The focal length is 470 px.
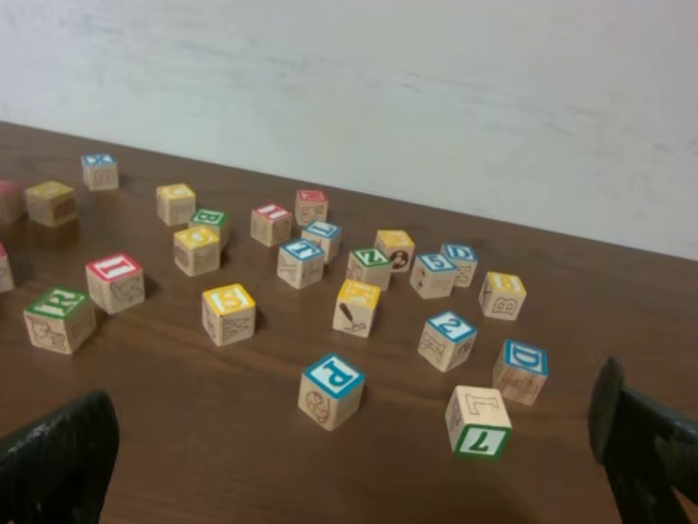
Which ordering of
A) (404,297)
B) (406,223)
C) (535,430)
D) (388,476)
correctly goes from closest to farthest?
(388,476) → (535,430) → (404,297) → (406,223)

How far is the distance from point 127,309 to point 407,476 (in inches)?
9.47

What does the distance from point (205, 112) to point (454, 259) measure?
0.37m

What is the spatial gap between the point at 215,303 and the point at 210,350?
0.03m

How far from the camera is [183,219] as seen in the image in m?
0.48

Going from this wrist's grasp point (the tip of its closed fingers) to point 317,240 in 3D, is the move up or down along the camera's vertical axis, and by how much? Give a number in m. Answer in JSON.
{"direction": "up", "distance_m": 0.054}

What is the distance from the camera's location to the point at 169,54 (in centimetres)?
57.3

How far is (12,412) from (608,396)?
314 mm

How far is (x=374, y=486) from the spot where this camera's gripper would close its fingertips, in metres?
0.20

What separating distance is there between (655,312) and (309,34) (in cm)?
48.6

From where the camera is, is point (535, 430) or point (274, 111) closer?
point (535, 430)

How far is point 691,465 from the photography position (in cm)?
7.1

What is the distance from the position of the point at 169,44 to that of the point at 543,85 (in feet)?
1.46

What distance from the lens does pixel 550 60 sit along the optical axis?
522 millimetres

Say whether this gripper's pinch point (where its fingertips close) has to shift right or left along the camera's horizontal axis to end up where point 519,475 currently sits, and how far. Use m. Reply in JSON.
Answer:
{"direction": "right", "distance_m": 0.107}

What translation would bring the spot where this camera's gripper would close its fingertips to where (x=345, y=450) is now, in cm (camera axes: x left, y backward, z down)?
(0.2, -19.4, 8.1)

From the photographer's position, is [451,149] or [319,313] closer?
[319,313]

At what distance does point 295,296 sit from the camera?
413 mm

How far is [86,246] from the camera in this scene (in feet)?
1.39

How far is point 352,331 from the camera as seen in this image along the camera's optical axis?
378 millimetres

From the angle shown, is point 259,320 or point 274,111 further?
point 274,111

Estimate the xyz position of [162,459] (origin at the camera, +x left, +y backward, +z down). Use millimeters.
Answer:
(105, -265, 111)

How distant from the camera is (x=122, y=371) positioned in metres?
0.31

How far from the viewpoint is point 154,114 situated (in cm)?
61.3

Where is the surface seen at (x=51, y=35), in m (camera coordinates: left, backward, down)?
(0.371, -0.582, -0.282)

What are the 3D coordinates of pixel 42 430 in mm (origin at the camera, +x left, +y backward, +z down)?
(48, -73, 26)

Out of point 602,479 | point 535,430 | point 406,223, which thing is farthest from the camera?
point 406,223
